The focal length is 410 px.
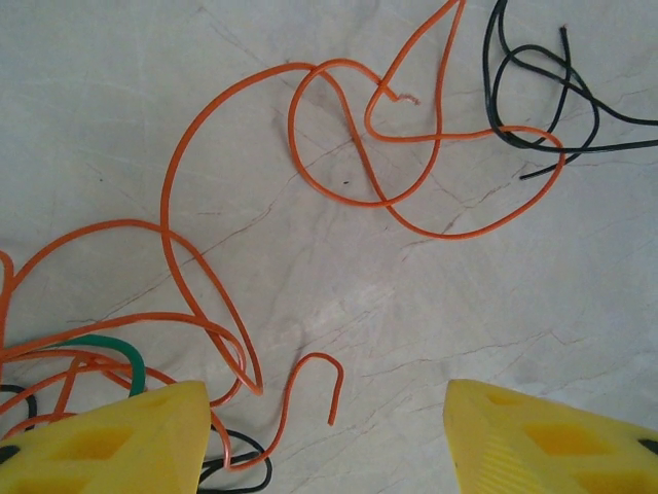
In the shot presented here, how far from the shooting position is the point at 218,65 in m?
0.11

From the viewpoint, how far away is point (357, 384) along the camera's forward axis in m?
0.16

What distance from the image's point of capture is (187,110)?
4.43 inches

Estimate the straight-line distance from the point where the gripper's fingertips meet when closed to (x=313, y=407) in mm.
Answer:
63

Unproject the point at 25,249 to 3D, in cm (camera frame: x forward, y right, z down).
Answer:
(10.4, -7.8, 0.0)

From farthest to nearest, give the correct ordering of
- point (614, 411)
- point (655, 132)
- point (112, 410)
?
point (614, 411), point (655, 132), point (112, 410)

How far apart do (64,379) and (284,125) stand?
0.10m

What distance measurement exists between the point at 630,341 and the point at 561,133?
0.452 ft

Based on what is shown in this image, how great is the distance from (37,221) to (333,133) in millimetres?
88

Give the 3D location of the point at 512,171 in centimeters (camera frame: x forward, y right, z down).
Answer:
(16.5, 7.8, -3.2)

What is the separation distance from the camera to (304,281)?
0.14 meters

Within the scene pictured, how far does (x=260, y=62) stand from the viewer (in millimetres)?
117

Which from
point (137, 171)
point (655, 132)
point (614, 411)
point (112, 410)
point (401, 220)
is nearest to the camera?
point (112, 410)

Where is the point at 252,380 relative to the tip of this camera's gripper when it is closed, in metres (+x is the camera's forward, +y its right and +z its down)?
(0.046, -0.025, 0.010)

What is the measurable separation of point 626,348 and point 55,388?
27.5cm

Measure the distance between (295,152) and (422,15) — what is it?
0.211 ft

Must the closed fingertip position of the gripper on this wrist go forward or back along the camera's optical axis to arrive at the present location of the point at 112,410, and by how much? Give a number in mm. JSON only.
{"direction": "back", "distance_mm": 17}

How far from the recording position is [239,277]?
0.13 m

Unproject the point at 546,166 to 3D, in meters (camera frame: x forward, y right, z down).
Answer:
(0.172, 0.096, -0.035)

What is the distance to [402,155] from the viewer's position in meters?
0.14

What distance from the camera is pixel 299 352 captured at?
144mm

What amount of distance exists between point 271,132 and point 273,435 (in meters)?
0.11

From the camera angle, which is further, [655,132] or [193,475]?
[655,132]

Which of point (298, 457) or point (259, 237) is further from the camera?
point (298, 457)

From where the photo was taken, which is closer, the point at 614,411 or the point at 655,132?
the point at 655,132

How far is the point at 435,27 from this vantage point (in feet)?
0.45

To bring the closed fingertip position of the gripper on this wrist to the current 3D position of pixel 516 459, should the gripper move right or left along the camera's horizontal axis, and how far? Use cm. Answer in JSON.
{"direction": "right", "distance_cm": 2.9}
